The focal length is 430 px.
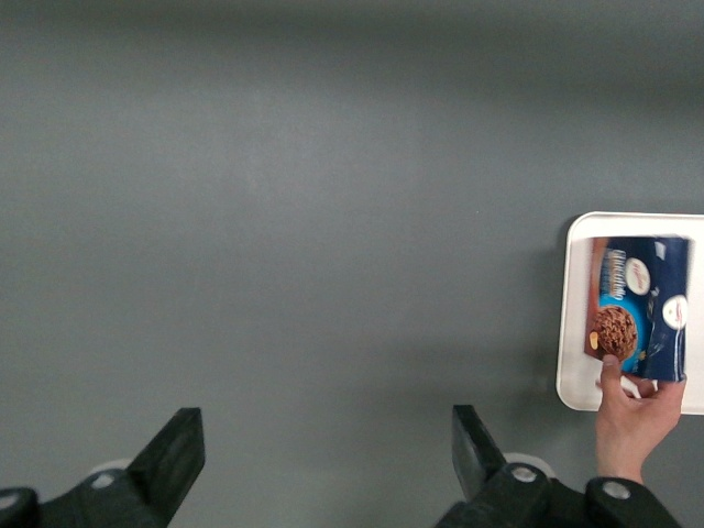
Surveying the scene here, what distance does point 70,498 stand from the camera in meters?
0.100

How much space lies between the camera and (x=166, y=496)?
0.121 metres

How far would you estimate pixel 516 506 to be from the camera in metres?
0.089

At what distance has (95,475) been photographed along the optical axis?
0.106 metres

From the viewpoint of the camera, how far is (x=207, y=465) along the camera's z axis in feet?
0.736

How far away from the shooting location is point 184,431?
0.135 m

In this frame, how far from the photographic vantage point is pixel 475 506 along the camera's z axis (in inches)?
3.35

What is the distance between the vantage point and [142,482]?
0.111 meters
